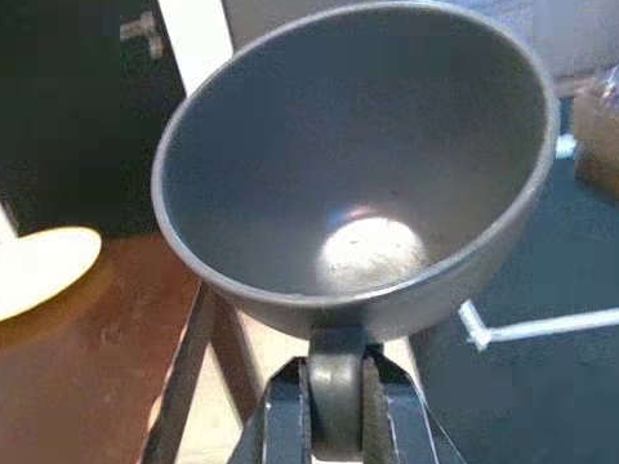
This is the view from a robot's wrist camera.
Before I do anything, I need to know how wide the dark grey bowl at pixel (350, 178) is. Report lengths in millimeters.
85 millimeters

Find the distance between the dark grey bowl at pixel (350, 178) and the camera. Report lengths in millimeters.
178 millimeters

